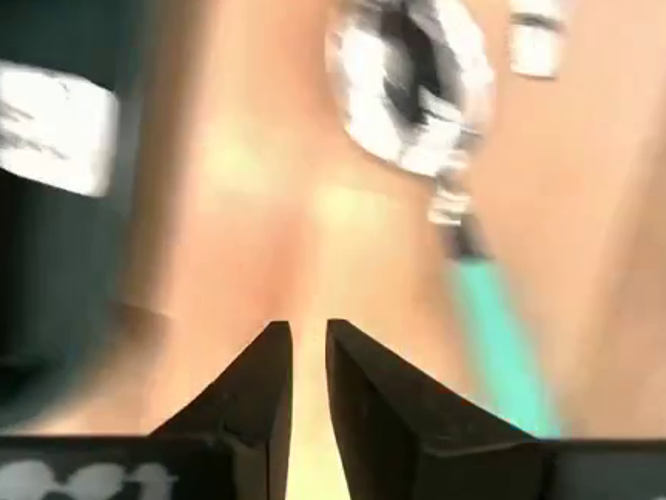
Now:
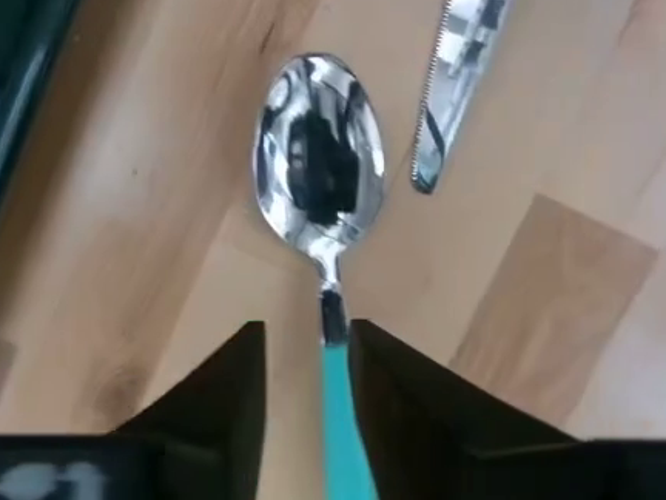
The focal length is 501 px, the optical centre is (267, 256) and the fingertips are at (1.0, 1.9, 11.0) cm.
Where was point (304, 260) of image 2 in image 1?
[421, 181]
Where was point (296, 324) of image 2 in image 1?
[426, 251]
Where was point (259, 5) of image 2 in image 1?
out of view
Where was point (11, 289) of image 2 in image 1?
[157, 268]
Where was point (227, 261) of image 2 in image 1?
[345, 204]
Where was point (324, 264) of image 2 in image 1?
[445, 180]
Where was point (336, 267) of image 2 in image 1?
[461, 180]
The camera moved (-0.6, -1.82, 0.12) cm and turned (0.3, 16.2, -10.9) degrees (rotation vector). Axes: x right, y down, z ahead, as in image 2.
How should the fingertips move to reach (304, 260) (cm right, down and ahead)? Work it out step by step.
In image 1: (421, 181)
Lens distortion: small
Corrected for the turn = (421, 181) rotated by (-0.3, -16.2, 10.9) degrees = (286, 203)
Disparity in y = 203 - 260 = -57 px
Pixels from centre = 203 - 256 = -53 px
Depth = (focal length * move down - pixels from centre * move ahead) / disparity = (501 * (-1.82) - (-53) * 0.12) / (-57) = (-911.82 - (-6.36)) / (-57) = -905.46 / (-57) = 15.9 cm
Right of the camera = (x - centre x) * depth / focal length = (304 - 267) * 15.9 / 501 = 1.2 cm
Down from the camera = (y - centre y) * depth / focal length = (260 - 256) * 15.9 / 501 = 0.1 cm
From the fingertips = (right, down, depth) - fingertips = (1.2, 0.1, 15.9) - (1.0, 1.9, 11.0) = (0.2, -1.8, 4.9) cm
If I closed now, would that point be between the fingertips? no
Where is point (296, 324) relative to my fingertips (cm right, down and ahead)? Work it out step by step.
In image 1: (426, 251)
Lens distortion: small
Corrected for the turn = (426, 251) rotated by (-0.3, -16.2, 10.9) degrees = (278, 269)
Disparity in y = 269 - 324 = -55 px
Pixels from centre = 269 - 256 = 13 px
Depth = (focal length * move down - pixels from centre * move ahead) / disparity = (501 * (-1.82) - 13 * 0.12) / (-55) = (-911.82 - 1.56) / (-55) = -913.38 / (-55) = 16.6 cm
Right of the camera = (x - centre x) * depth / focal length = (296 - 267) * 16.6 / 501 = 1.0 cm
Down from the camera = (y - centre y) * depth / focal length = (324 - 256) * 16.6 / 501 = 2.3 cm
From the fingertips = (right, down, depth) - fingertips = (1.0, 2.3, 16.6) - (1.0, 1.9, 11.0) = (0.0, 0.4, 5.6) cm
If I closed now, would that point be between the fingertips? no
